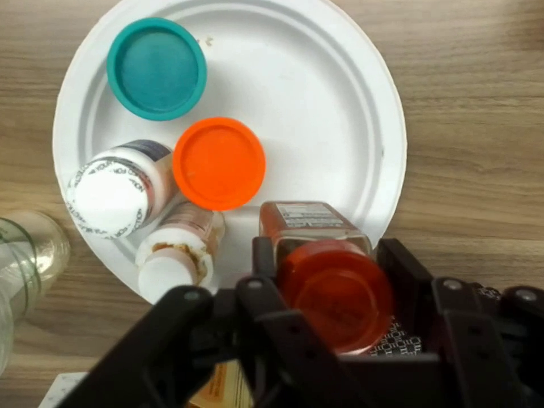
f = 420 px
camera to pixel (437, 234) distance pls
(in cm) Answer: 29.4 cm
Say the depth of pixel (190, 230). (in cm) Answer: 21.5 cm
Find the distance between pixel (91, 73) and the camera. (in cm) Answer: 24.2 cm
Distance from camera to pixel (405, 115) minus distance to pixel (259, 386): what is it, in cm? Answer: 16.9 cm
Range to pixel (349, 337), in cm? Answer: 14.6 cm
